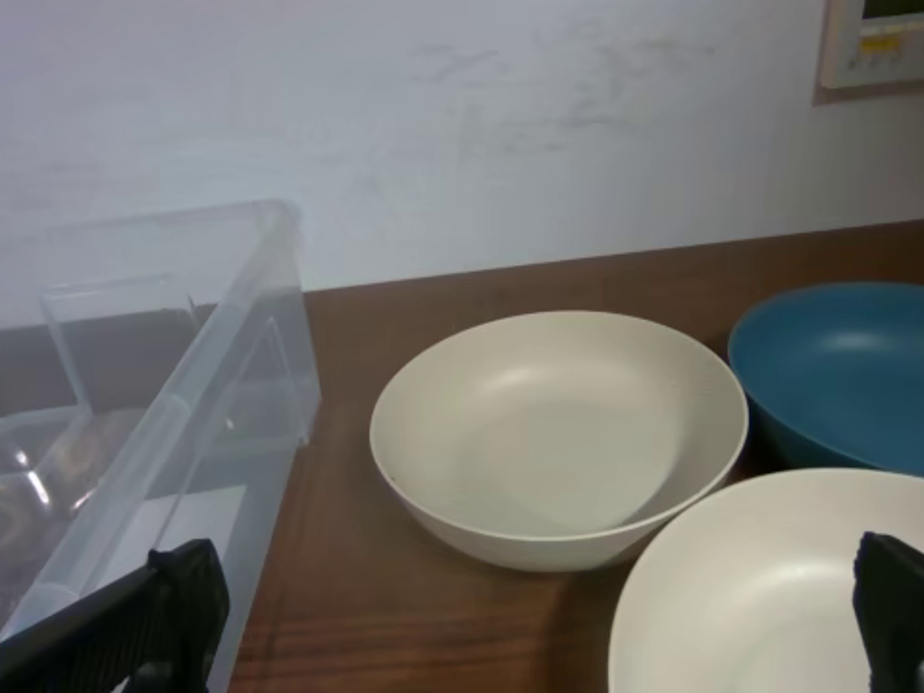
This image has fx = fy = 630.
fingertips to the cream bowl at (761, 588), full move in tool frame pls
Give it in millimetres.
102mm right, 136mm down, 129mm forward.
